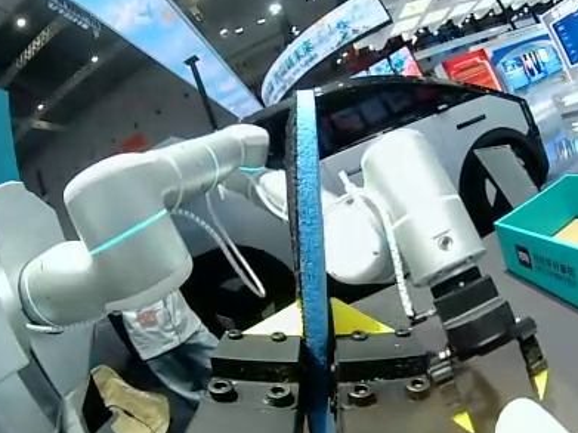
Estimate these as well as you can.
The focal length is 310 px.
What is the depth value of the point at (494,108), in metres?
2.34
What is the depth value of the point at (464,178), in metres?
2.45
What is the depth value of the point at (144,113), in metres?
6.36
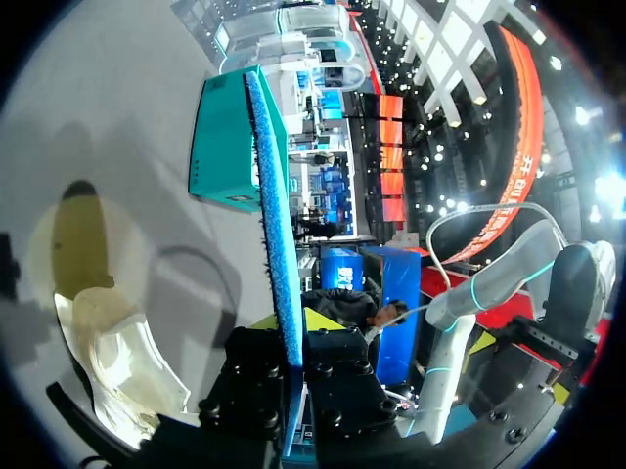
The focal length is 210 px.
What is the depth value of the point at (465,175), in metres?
3.89
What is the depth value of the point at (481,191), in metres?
3.42
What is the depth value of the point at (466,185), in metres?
3.90
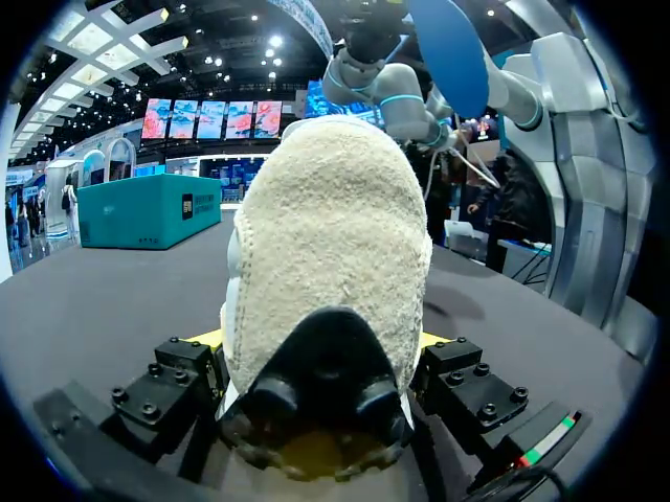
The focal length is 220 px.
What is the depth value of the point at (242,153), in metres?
4.95
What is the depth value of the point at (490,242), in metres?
1.07
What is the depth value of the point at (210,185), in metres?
0.54
